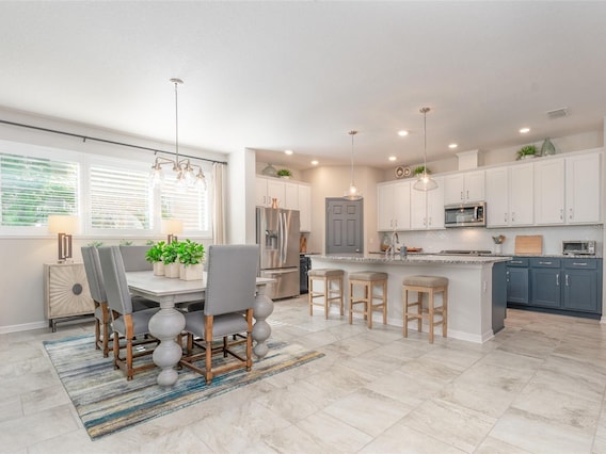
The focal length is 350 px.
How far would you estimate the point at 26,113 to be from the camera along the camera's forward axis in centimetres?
423

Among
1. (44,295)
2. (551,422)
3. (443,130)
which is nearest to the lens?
(551,422)

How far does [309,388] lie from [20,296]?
12.8 feet

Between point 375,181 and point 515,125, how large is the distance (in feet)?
10.4

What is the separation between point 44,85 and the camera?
136 inches

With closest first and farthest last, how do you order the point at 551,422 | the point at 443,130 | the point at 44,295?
the point at 551,422
the point at 44,295
the point at 443,130

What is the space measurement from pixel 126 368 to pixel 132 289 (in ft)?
2.14

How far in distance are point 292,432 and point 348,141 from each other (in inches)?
179

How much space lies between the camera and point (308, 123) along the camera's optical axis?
15.7 ft

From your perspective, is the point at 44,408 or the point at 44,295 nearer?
the point at 44,408

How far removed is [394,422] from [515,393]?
1064 mm

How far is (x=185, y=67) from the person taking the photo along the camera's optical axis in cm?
316

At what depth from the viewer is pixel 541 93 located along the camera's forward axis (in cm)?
389

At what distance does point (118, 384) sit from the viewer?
266 centimetres

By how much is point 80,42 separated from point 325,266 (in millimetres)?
4037

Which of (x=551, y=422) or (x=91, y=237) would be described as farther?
(x=91, y=237)

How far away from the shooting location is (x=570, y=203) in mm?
5323

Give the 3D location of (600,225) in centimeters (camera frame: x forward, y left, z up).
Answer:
(526, -431, 2)

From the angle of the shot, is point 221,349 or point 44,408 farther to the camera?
point 221,349

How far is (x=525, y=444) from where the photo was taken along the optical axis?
1.95m

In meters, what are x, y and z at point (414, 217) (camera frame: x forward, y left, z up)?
(7.13, -2.23, 0.18)

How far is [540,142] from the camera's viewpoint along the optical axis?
586 centimetres

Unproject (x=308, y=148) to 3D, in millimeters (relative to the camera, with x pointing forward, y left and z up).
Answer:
(6157, -96, 1374)
